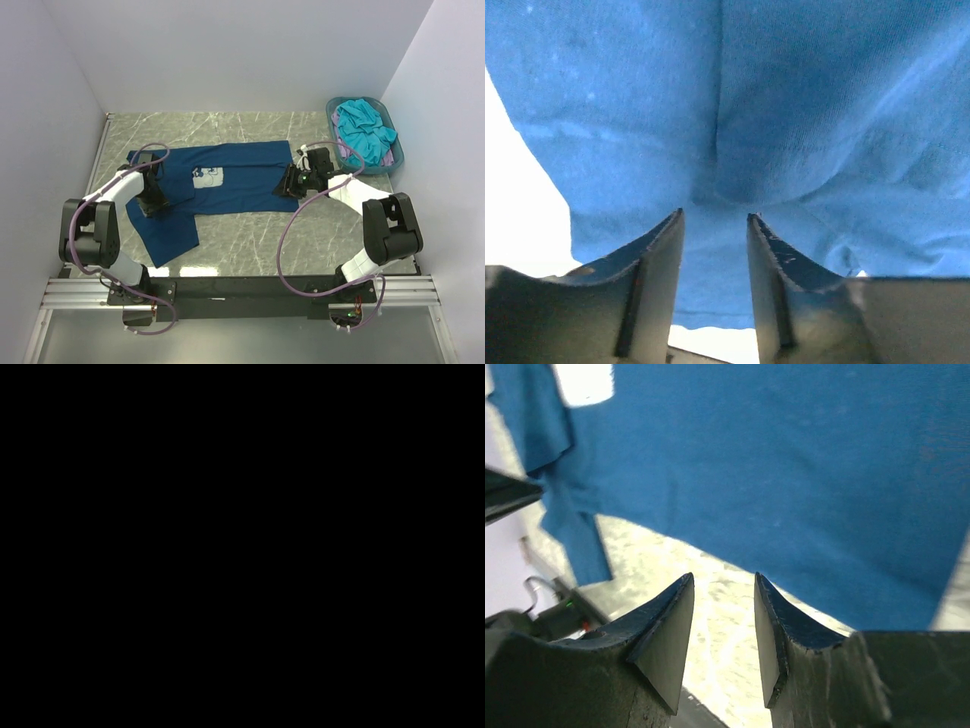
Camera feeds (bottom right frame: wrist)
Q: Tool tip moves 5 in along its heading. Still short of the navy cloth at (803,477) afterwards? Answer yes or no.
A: No
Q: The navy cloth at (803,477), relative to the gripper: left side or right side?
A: Right
